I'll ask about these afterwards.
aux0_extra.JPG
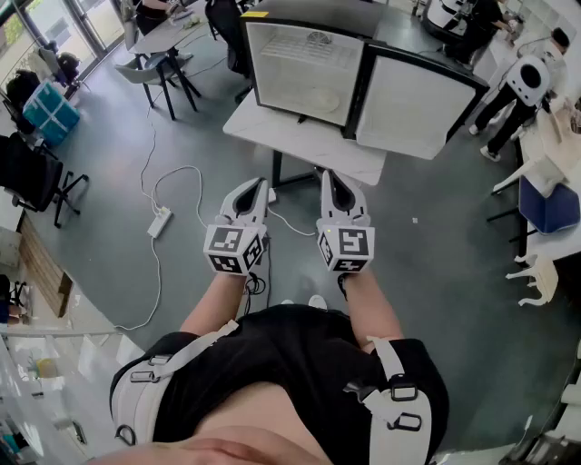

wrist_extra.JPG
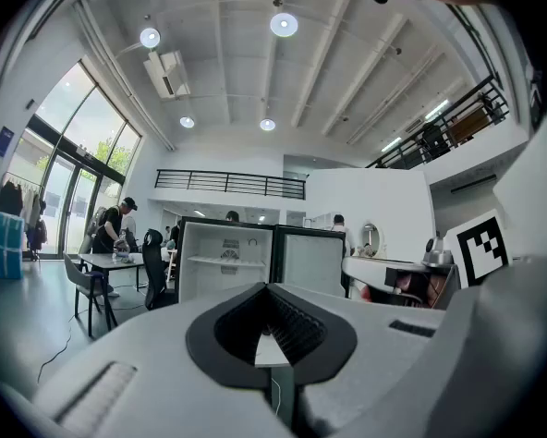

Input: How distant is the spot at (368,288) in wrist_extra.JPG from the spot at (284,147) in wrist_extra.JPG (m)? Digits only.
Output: 5.59
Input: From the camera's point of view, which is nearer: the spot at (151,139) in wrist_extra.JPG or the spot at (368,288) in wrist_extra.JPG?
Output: spot at (368,288) in wrist_extra.JPG
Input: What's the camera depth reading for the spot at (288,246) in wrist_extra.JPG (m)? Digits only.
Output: 0.56
